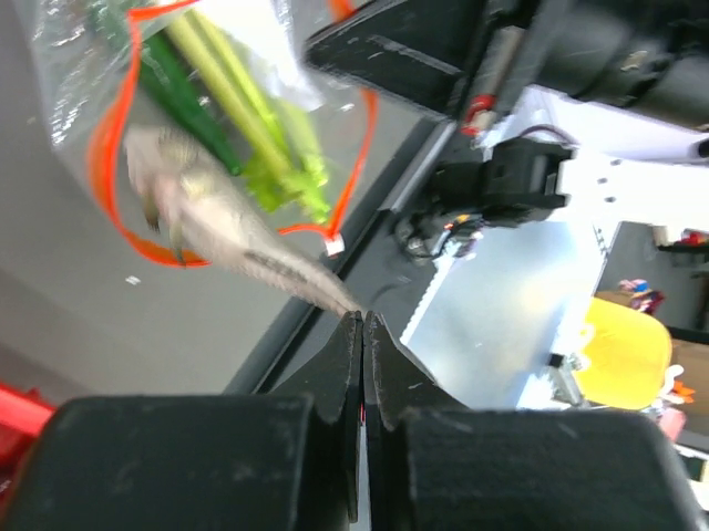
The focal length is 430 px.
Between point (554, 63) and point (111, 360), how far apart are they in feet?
1.063

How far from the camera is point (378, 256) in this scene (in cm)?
47.4

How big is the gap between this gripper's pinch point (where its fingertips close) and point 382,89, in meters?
0.130

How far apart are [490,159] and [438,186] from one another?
7.7 centimetres

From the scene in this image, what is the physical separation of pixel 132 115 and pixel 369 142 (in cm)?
23.0

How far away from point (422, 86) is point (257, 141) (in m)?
0.142

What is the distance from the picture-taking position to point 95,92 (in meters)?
0.276

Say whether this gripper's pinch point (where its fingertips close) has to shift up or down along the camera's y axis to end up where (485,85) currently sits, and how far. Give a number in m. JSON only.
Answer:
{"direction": "up", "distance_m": 0.099}

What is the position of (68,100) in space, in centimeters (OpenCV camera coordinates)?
(-18.3, -10.4, 26.8)

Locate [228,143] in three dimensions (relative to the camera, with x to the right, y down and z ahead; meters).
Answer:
(-0.102, -0.095, 0.333)

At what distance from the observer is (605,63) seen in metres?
0.186

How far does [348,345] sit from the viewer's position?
0.109m

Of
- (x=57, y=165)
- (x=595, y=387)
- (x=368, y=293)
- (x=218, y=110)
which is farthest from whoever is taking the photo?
(x=595, y=387)

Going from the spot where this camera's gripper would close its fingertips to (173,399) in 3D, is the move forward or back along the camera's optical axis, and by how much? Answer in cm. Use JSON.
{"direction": "back", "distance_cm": 11.5}

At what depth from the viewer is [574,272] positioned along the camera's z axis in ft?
2.857

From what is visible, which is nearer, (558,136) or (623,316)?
(558,136)

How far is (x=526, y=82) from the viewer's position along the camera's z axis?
18.4 centimetres

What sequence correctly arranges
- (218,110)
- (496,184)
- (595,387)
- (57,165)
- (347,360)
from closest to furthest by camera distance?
1. (347,360)
2. (57,165)
3. (218,110)
4. (496,184)
5. (595,387)

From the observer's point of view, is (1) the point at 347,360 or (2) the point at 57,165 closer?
(1) the point at 347,360

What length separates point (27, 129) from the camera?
0.843 ft

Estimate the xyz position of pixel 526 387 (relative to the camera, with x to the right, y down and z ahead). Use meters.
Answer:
(0.296, 0.216, 0.765)

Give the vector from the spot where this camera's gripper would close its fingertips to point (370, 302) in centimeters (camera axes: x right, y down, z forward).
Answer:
(1.0, 2.0, 32.2)

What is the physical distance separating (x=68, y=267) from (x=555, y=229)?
0.750 m

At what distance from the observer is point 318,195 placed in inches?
12.24

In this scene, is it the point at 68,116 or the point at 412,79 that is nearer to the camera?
the point at 412,79

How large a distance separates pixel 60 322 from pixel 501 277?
22.27 inches

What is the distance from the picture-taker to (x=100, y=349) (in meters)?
0.297
